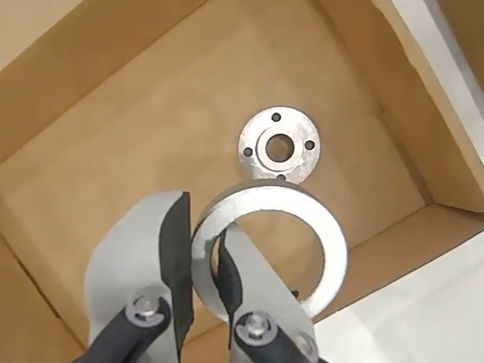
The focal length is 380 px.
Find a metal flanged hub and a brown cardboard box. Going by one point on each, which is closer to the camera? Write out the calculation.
Metal flanged hub: pixel (278, 143), depth ≈ 25.6 cm
Brown cardboard box: pixel (62, 34), depth ≈ 21.5 cm
Depths: 21.5 < 25.6
Closer: brown cardboard box
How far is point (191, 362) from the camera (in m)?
0.27
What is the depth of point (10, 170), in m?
0.29
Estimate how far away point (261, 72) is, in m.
0.25
